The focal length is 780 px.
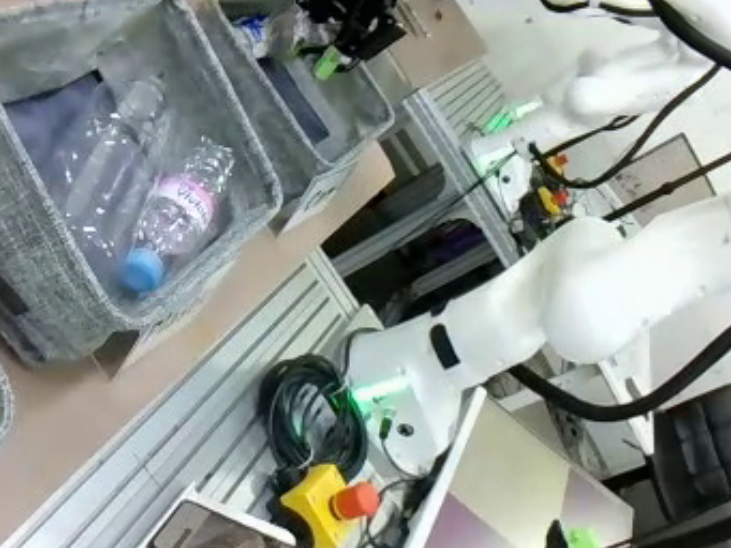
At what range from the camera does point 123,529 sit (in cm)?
63.9

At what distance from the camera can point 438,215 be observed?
205.1cm

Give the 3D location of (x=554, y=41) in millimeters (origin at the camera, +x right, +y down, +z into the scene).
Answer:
(800, -986, 3130)

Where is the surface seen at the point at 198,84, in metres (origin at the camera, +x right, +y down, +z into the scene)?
(-0.144, -0.170, 0.664)

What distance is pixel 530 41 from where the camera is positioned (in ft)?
10.372

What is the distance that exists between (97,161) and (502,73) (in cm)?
286.5

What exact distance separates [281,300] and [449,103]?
135.8cm

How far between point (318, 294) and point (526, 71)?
2.437 metres

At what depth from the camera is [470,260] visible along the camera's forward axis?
268.6 cm

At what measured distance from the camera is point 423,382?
3.184 feet

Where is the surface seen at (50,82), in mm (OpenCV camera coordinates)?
(-247, -159, 575)

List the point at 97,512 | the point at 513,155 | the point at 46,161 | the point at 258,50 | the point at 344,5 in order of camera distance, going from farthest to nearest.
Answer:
the point at 513,155 → the point at 258,50 → the point at 344,5 → the point at 97,512 → the point at 46,161

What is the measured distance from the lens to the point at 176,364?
0.606 meters

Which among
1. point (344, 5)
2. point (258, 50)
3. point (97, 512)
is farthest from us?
point (258, 50)

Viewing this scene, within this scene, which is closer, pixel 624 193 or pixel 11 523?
pixel 11 523

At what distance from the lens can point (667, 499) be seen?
2878 mm

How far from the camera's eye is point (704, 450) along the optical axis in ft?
10.526

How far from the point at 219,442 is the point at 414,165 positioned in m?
1.647

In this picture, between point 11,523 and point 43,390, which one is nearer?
point 11,523

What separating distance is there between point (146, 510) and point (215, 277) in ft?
0.799

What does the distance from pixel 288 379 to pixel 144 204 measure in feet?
1.082

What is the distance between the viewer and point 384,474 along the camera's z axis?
0.985 meters

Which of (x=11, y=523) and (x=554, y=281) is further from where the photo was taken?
(x=554, y=281)
